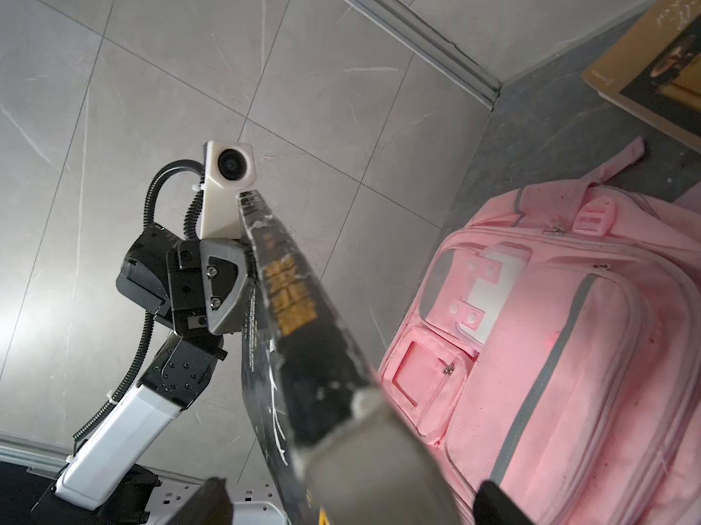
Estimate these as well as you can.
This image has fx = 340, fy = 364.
1. lateral offset of the bag located at (618, 365) from the gripper fingers? Roughly is fine.
Right by 188 mm.
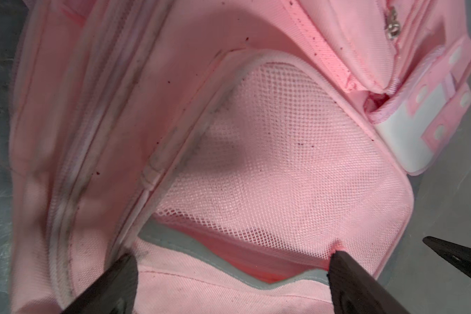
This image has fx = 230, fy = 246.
2. lateral offset of the grey reflective strip located at (156, 234) from the gripper fingers? Roughly is fine.
Left by 31 mm.
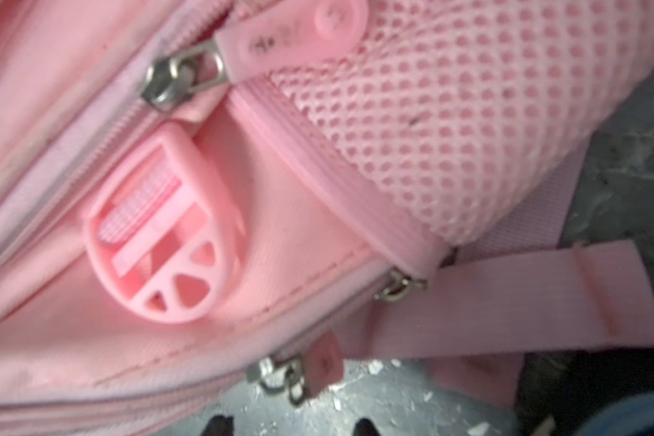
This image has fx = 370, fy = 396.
3. lateral offset of the bag located at (78, 228) from the gripper fingers? Roughly is fine.
Left by 49 mm.
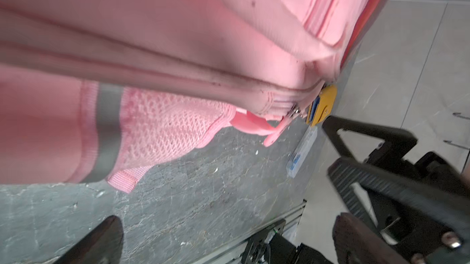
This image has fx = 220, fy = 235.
4. lateral offset of the grey reflective strip located at (109, 96) from the gripper fingers? Roughly is fine.
Left by 45 mm.
